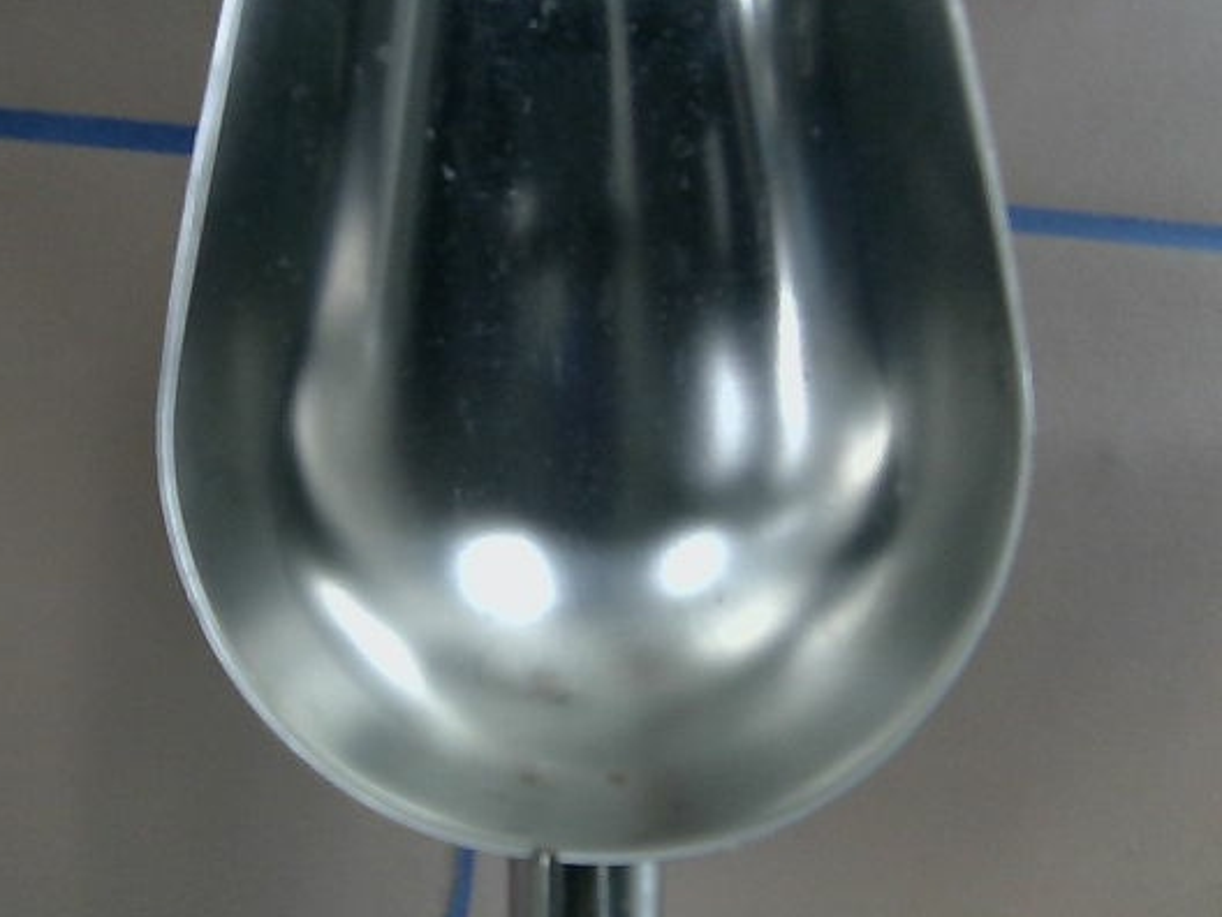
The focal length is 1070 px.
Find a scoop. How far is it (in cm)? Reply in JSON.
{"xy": [591, 408], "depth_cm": 14.4}
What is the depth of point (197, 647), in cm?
38.5
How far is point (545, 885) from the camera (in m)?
0.119
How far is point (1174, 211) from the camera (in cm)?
40.4
